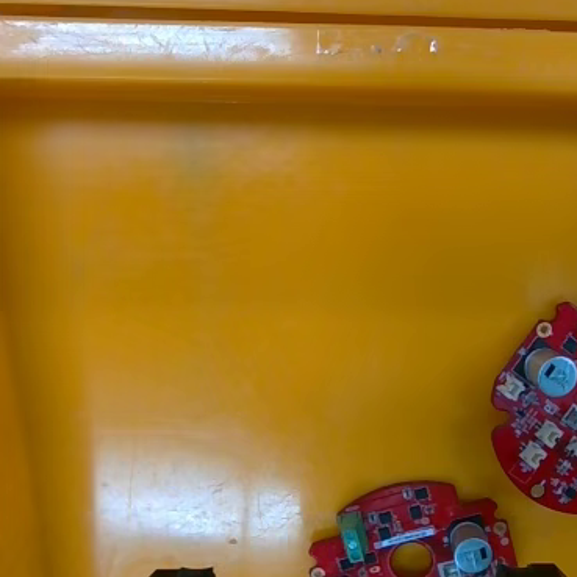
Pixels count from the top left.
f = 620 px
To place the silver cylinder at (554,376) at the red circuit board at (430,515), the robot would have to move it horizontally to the left in the image.
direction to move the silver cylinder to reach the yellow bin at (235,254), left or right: left
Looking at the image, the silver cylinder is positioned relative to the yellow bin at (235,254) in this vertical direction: down.
